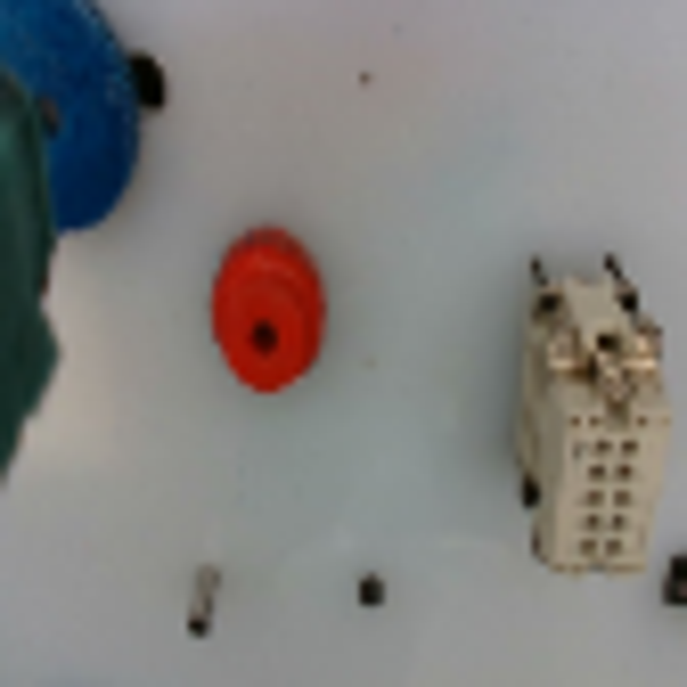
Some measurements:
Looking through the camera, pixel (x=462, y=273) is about 293mm away.
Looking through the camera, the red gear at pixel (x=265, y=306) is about 277mm away.
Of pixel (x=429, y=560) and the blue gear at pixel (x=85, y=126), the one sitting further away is pixel (x=429, y=560).
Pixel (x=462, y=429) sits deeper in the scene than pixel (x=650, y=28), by 74mm.
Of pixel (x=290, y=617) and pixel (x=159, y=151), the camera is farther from pixel (x=290, y=617).
